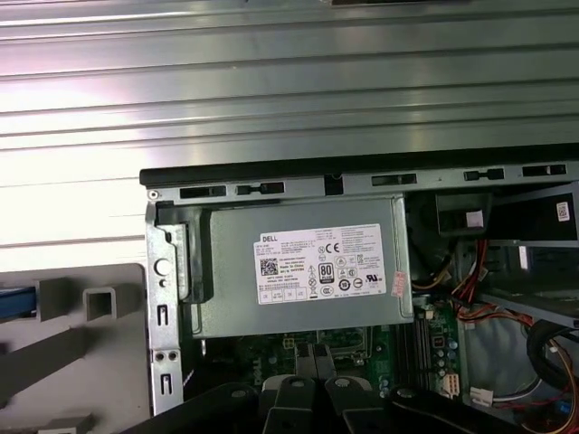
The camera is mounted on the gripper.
Q1. Is it more than 300 mm from the camera to the spot at (158, 341)?
A1. no

Q2. Identify the one closer to the camera: the box located at (303, 266) or the spot at (424, 44). Reply in plain English.
A2. Weighing the box located at (303, 266) against the spot at (424, 44) for camera distance, the nearer is the box located at (303, 266).

Q3. The spot at (288, 308) is how far from the camera? Roughly is fine. Reply in plain English.
A3. Along the camera's viewing axis, the spot at (288, 308) is 215 mm out.

Q4. how much further back is the spot at (97, 255) compared to the spot at (395, 190)
Roughly is fine. Reply in plain English.
A4. The extra depth of the spot at (97, 255) over the spot at (395, 190) is 159 mm.

Q5. How far into the scene is the spot at (0, 239), counting from the camera? Roughly is fine. Reply in plain English.
A5. The spot at (0, 239) has a depth from the camera of 369 mm.

Q6. depth from camera for the spot at (155, 89)
Roughly is fine. Reply in plain English.
A6. The spot at (155, 89) is at a depth of 380 mm.

